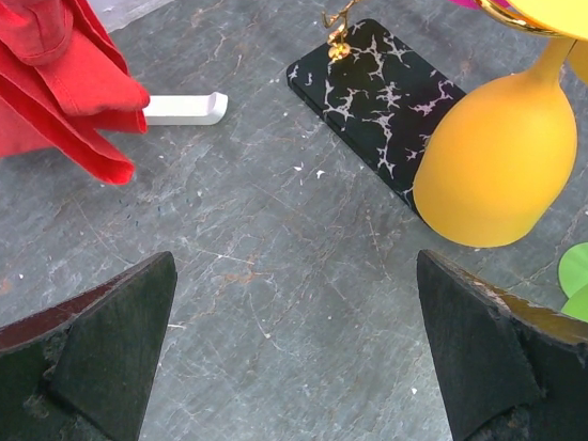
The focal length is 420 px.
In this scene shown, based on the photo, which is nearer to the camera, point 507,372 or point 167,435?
point 507,372

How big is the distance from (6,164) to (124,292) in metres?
0.491

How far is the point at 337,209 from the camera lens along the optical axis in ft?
1.437

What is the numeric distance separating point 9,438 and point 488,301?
95mm

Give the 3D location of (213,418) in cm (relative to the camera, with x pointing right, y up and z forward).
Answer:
(-7.1, -17.4, 37.2)

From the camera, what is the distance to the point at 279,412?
0.370 metres

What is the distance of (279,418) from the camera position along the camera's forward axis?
1.207 feet

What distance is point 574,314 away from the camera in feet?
0.853

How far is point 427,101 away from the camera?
45.8 cm

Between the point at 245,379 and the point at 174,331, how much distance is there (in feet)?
0.270

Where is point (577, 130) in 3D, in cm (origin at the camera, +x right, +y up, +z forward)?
(31.6, 10.0, 45.2)

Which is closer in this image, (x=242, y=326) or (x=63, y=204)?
(x=242, y=326)

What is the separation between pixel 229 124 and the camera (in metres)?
0.489

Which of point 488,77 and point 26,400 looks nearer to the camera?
point 26,400

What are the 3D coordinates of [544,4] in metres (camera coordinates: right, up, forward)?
(0.084, 0.072, 0.134)

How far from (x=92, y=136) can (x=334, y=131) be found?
253mm

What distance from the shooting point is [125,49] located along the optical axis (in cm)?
54.7

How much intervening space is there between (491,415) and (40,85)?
0.976 feet

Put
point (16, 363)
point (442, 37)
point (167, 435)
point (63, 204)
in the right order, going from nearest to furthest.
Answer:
point (16, 363)
point (167, 435)
point (63, 204)
point (442, 37)

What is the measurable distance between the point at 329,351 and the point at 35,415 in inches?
13.13

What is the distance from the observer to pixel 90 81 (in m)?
0.287

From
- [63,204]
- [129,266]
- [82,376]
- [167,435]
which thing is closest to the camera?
[82,376]

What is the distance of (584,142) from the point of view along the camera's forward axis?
0.446 m
